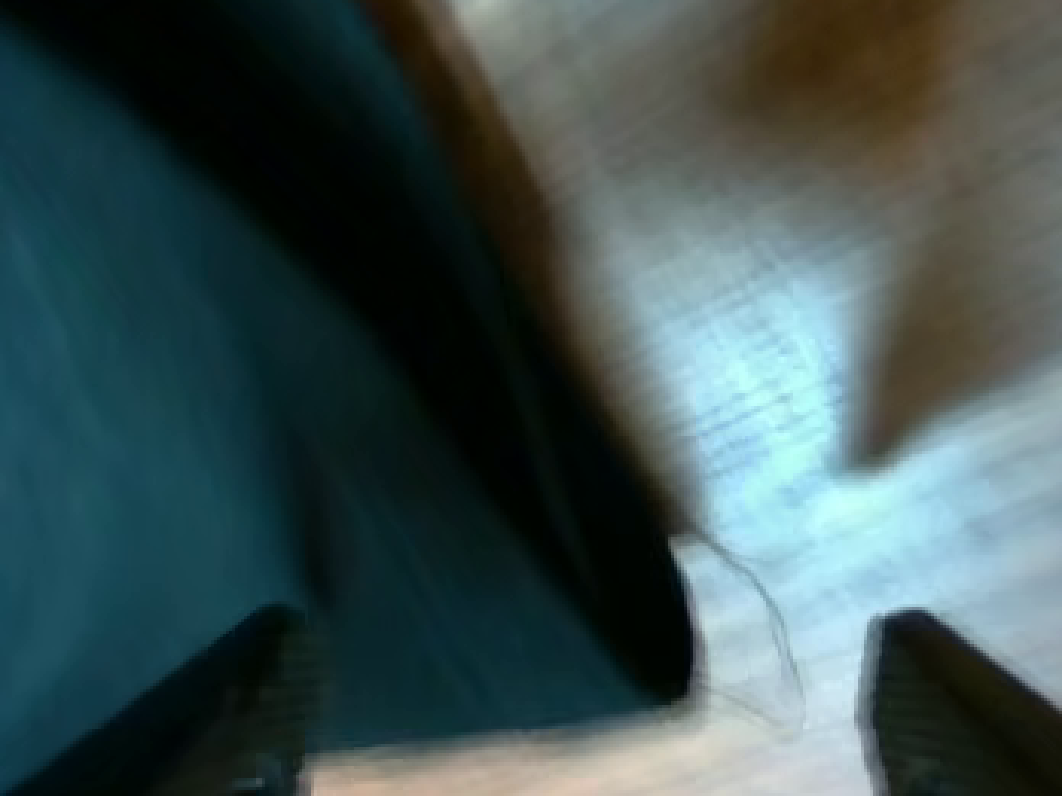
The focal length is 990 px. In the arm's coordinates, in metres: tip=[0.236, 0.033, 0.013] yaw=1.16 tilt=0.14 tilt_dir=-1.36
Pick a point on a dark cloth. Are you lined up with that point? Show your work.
Dark cloth: at (93, 373)
Spot straight below the gripper: (610, 512)
Gap right in the image ≈ -0.058 m
Gap up in the image ≈ 0.015 m
Image right, in the arm's axes = (cos(yaw), sin(yaw)) = (cos(1.16), sin(1.16)) = (0.399, 0.917)
Image up, in the arm's axes = (-sin(yaw), cos(yaw)) = (-0.917, 0.399)
Move = gap right × image right + gap up × image up = -0.058 × (0.399, 0.917) + 0.015 × (-0.917, 0.399) = (-0.037, -0.047) m
New position = tip + move = (0.236, 0.033) + (-0.037, -0.047) = (0.199, -0.014) m
Length of the move = √((-0.037)² + (-0.047)²) = 0.060 m
Lined up (within 0.02 m)? 0.060 ≥ 0.02, so no
